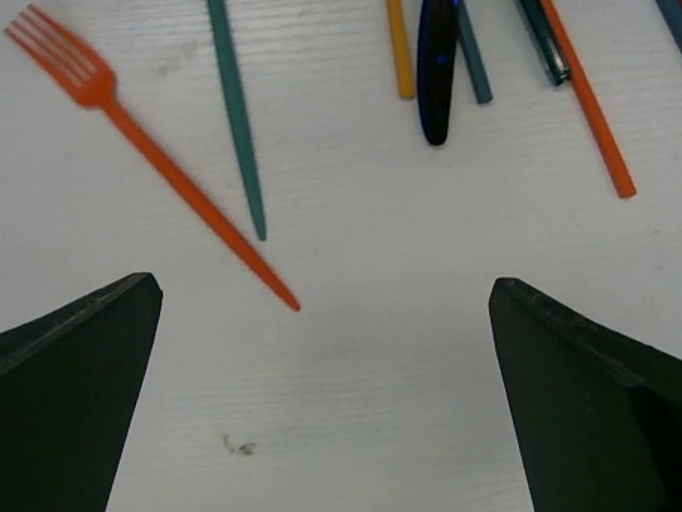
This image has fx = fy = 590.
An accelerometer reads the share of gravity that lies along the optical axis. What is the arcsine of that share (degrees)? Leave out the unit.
80
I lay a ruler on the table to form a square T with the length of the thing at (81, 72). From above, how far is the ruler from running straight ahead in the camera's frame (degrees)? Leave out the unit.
45
